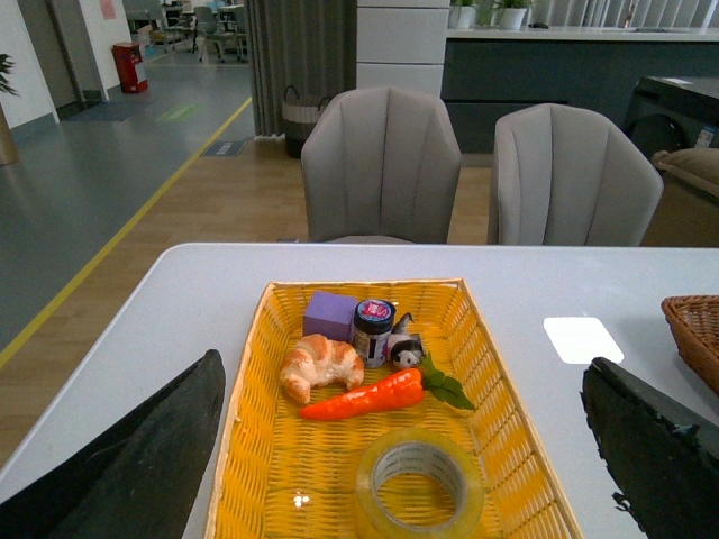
Note to self: check how much farther the spot at (237,355) is from the camera than the spot at (263,417). [cm] No need to be exact.
Answer: 13
Say which is more distant from the camera: the yellow tray at (517,449) or the spot at (151,275).
Answer: spot at (151,275)
What's the depth of the spot at (206,429) in this frame, in cm? No need to be exact.
Answer: 9
